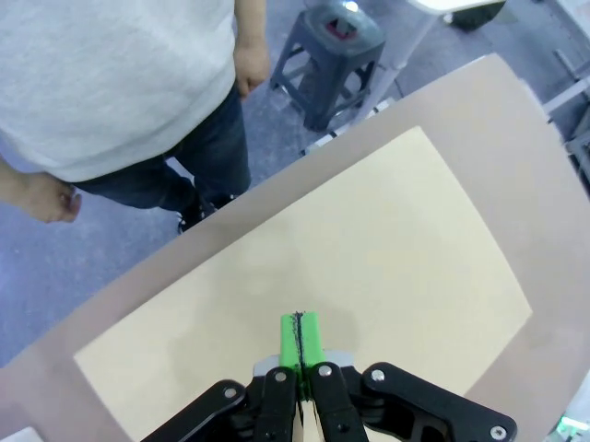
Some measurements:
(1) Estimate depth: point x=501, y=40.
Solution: The depth is 173.6cm.
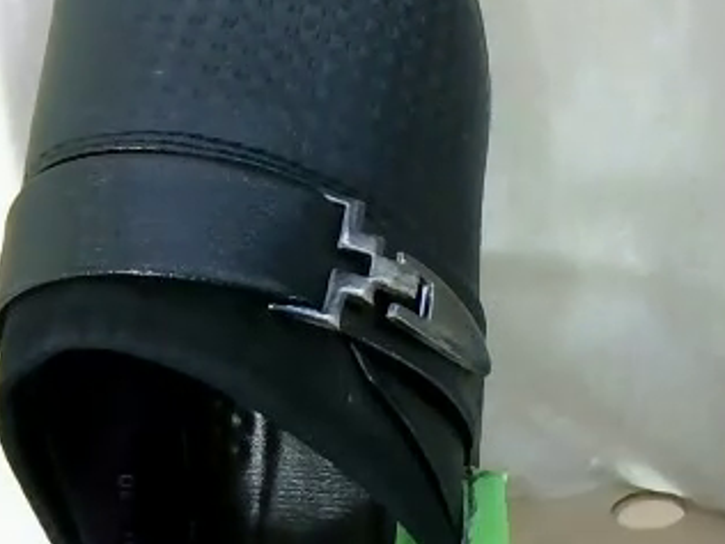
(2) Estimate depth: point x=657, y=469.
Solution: The depth is 29.8cm.
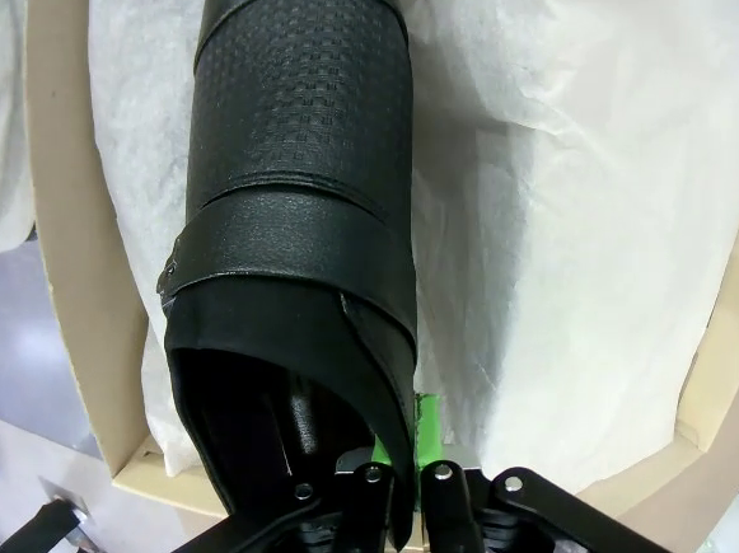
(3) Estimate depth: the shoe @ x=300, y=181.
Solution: The depth is 10.2cm.
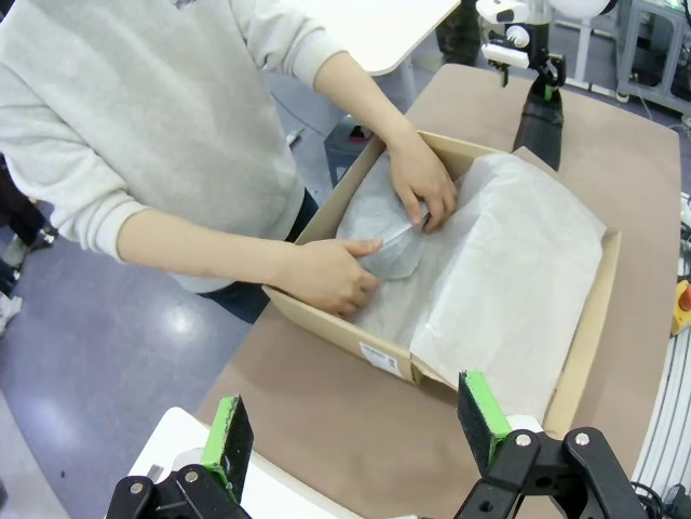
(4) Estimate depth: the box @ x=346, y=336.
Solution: The depth is 46.9cm.
